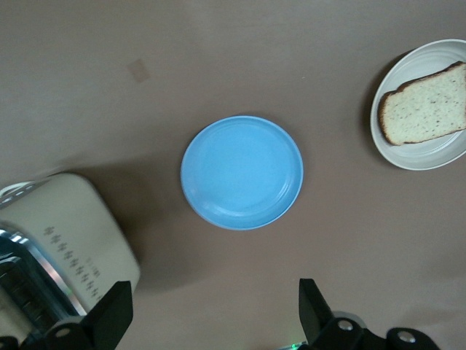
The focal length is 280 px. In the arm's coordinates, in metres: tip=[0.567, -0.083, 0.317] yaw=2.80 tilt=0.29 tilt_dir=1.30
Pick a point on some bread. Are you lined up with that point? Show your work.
Bread: pixel (426, 109)
Where the gripper would land: (224, 144)
Gap right in the image: about 0.318 m
Gap up in the image: about 0.052 m
Image right, in the arm's axes = (cos(yaw), sin(yaw)) = (cos(2.80), sin(2.80)) = (-0.942, 0.335)
Image up, in the arm's axes = (-sin(yaw), cos(yaw)) = (-0.335, -0.942)
Move = gap right * image right + gap up * image up = 0.318 * (-0.942, 0.335) + 0.052 * (-0.335, -0.942) = (-0.317, 0.058) m
Target = tip + move = (0.567, -0.083) + (-0.317, 0.058) = (0.250, -0.025) m
Length of the move = sqrt((-0.317)^2 + 0.058^2) = 0.322 m
Lined up (within 0.02 m)? 0.322 >= 0.02, so no
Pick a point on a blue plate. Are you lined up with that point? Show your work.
Blue plate: pixel (242, 165)
Where the gripper would land: (224, 144)
Gap right in the image: about 0.028 m
Gap up in the image: about -0.038 m
Image right, in the arm's axes = (cos(yaw), sin(yaw)) = (cos(2.80), sin(2.80)) = (-0.942, 0.335)
Image up, in the arm's axes = (-sin(yaw), cos(yaw)) = (-0.335, -0.942)
Move = gap right * image right + gap up * image up = 0.028 * (-0.942, 0.335) + (-0.038) * (-0.335, -0.942) = (-0.014, 0.045) m
Target = tip + move = (0.567, -0.083) + (-0.014, 0.045) = (0.553, -0.038) m
Length of the move = sqrt((-0.014)^2 + 0.045^2) = 0.047 m
Lined up (within 0.02 m)? 0.047 >= 0.02, so no
